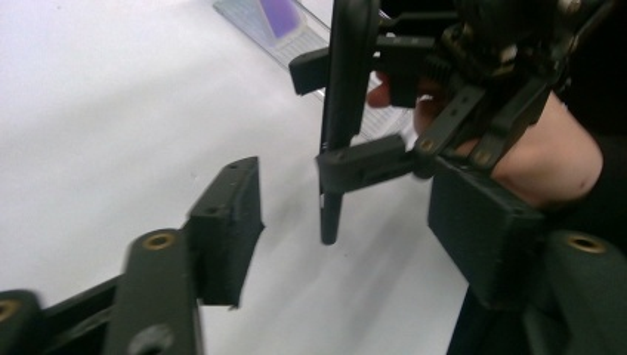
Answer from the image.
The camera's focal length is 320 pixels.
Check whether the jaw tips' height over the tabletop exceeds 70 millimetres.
yes

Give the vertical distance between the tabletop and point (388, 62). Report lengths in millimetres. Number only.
134

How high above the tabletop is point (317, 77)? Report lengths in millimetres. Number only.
104

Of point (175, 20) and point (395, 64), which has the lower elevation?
point (175, 20)

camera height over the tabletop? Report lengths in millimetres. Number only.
235

